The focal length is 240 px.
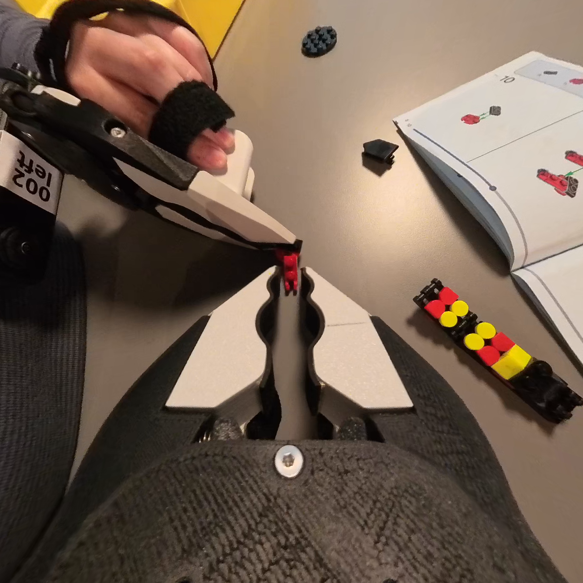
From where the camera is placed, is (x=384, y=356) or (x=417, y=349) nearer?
(x=384, y=356)

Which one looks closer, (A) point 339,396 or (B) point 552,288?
(A) point 339,396

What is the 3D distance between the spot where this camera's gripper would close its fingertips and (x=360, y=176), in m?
0.086

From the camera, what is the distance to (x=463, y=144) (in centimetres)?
14.9

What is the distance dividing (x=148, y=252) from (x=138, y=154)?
10.0 cm

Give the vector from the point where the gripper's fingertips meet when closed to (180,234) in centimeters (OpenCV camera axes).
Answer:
(-8.8, -3.2, 4.2)

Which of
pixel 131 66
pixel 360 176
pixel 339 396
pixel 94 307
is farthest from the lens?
pixel 94 307

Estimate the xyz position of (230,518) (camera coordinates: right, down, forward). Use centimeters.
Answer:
(-1.1, 4.0, 4.3)

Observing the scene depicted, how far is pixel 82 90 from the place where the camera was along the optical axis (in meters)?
0.126

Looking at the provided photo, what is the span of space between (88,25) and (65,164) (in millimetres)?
72

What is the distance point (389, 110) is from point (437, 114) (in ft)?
0.112

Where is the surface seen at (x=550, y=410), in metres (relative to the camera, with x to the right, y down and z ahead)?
(0.113, 0.052, 0.106)

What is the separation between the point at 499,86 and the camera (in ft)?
0.540

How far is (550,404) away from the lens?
10.7 cm

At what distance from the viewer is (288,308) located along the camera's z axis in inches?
6.20

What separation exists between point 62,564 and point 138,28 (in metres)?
0.214

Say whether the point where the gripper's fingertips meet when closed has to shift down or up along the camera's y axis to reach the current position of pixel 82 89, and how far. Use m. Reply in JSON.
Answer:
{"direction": "up", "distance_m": 0.090}

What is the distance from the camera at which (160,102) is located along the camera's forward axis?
0.128 m

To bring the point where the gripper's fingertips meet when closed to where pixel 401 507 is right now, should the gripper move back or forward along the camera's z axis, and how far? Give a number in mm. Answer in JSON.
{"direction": "back", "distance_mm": 109}

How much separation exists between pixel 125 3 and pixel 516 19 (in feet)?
0.867

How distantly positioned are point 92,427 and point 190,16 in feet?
1.109

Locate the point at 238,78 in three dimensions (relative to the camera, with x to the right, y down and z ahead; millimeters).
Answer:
(-51, -206, 236)

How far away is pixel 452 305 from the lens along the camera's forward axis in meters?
0.125

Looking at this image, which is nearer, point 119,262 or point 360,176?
point 360,176

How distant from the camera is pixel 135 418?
6.2 cm

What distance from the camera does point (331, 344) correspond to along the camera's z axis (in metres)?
0.083

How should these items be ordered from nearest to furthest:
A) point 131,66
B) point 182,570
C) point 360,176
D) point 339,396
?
point 182,570
point 339,396
point 131,66
point 360,176
